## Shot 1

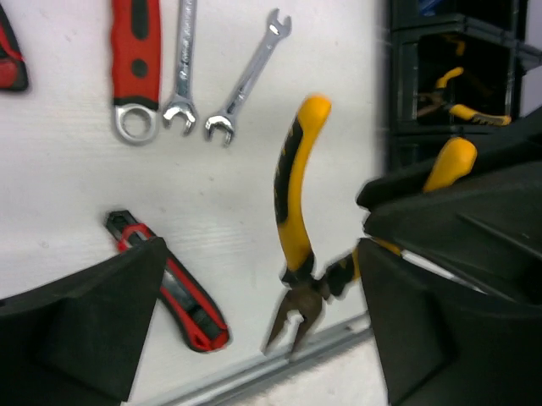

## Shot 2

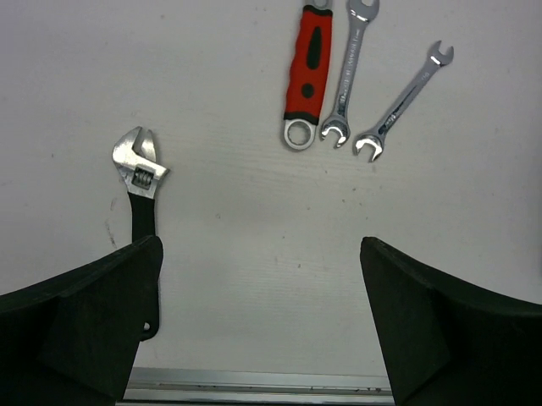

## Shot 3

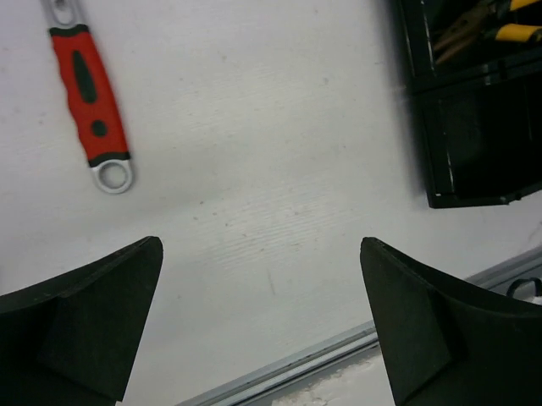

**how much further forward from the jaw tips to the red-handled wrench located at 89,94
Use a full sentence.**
Counting only the direction the gripper points, the red-handled wrench located at 89,94 is ahead of the jaw tips by 15.1 cm.

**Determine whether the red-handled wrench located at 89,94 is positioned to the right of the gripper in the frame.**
no

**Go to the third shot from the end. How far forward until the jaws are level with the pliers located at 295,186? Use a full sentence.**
Depth-wise, along the approach, the pliers located at 295,186 lie in front of the fingers by 1.2 cm.

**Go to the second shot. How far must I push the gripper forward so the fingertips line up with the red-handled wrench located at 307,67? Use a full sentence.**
The approach-axis offset between the TCP and the red-handled wrench located at 307,67 is 20.7 cm.

